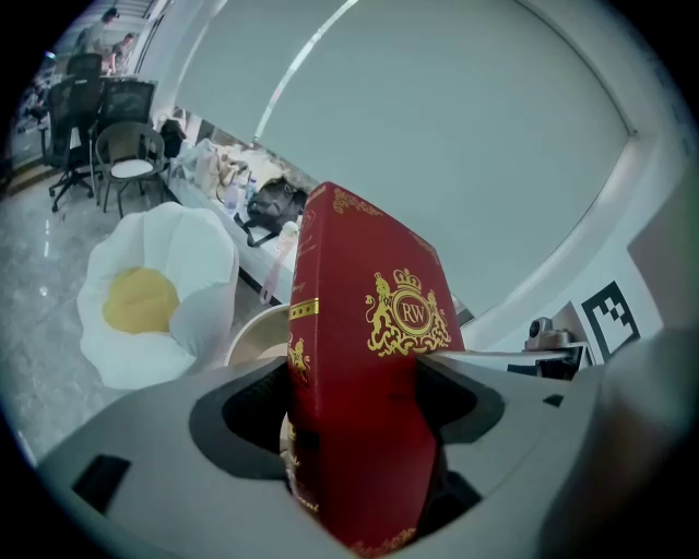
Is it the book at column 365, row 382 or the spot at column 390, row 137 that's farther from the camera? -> spot at column 390, row 137
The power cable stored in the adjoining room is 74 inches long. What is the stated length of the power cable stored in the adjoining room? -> 74 inches
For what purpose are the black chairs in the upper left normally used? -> They are normally used for sitting.
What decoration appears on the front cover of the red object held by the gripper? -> It bears an ornate gold crest with a crown and the letters RW.
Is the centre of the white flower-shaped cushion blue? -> No, it is yellow.
